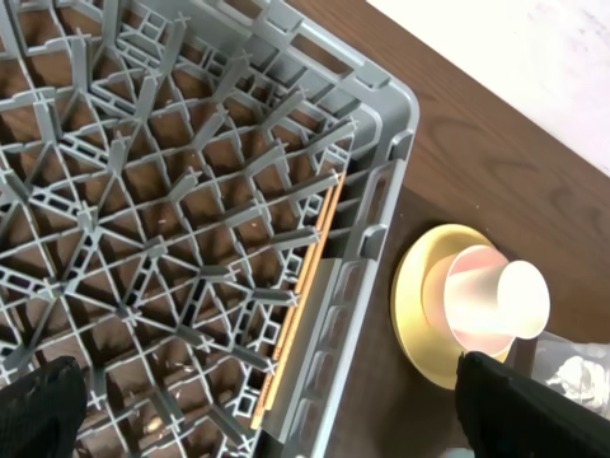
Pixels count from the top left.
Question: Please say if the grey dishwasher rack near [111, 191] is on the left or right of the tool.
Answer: left

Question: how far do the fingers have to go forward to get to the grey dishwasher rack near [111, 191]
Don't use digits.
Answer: twenty-six centimetres

